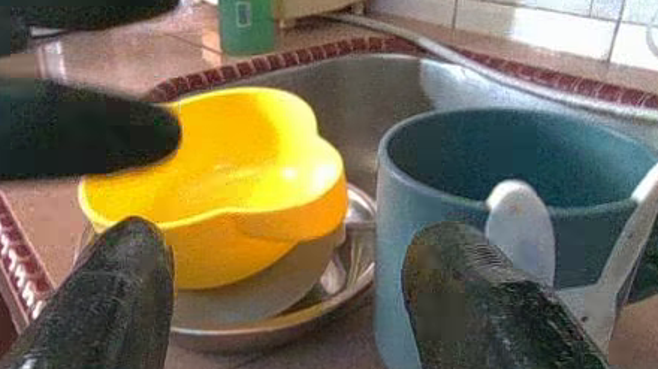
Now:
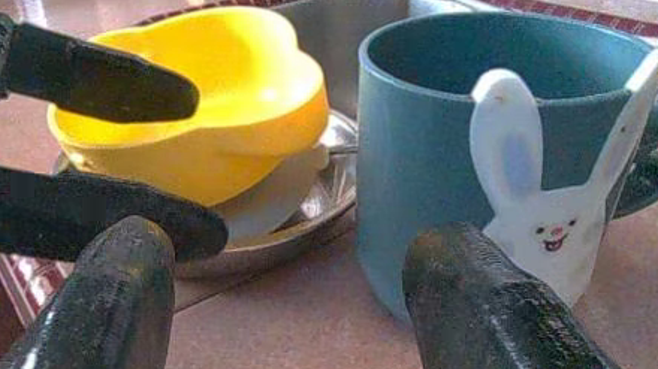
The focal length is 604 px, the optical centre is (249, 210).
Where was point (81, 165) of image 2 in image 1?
hidden
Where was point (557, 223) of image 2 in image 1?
hidden
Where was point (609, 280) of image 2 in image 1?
[621, 363]
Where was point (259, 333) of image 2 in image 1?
out of view
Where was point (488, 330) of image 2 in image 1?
on the gripper
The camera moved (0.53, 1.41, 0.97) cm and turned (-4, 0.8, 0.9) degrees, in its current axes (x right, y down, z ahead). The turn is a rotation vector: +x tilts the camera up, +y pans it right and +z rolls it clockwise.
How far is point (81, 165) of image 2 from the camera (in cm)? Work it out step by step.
Same point in image 1: hidden, so can't triangulate
Depth ~ 20.9 cm
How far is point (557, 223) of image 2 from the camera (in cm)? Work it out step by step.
Same point in image 1: hidden, so can't triangulate
Depth ~ 15.7 cm
